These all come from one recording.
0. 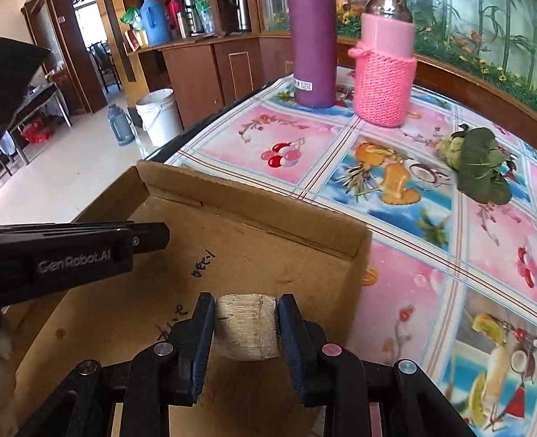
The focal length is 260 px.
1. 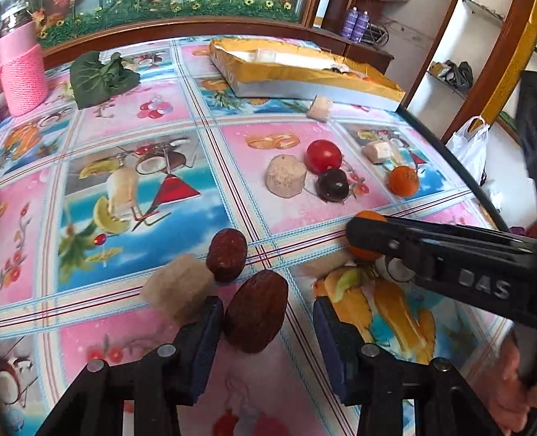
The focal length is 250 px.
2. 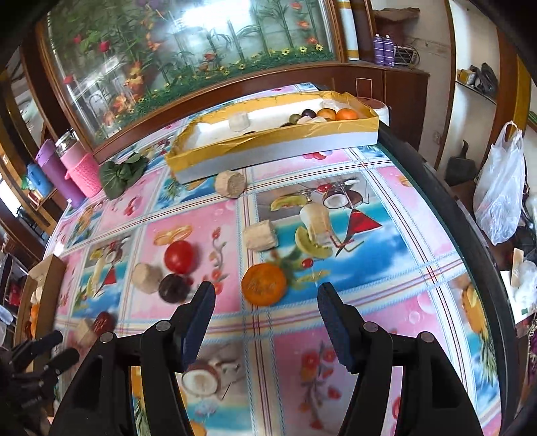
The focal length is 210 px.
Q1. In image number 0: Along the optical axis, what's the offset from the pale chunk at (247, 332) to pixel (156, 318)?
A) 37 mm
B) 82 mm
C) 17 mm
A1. A)

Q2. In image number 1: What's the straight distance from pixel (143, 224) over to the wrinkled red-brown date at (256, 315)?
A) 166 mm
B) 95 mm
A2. B)

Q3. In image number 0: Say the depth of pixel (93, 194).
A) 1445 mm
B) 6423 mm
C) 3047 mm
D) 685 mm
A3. A)

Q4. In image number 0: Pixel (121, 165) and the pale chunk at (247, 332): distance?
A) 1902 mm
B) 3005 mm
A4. A)

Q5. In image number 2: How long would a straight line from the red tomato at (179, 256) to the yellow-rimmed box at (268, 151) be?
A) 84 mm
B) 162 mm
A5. B)

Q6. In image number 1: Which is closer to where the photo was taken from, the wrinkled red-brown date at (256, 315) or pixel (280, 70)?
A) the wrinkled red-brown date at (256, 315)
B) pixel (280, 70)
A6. A)

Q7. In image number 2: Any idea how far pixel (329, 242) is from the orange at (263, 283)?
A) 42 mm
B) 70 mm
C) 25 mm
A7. B)

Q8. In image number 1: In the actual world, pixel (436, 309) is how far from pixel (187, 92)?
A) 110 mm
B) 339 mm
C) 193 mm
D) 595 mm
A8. B)

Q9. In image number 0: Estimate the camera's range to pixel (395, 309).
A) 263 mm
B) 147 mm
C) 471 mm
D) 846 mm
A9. B)

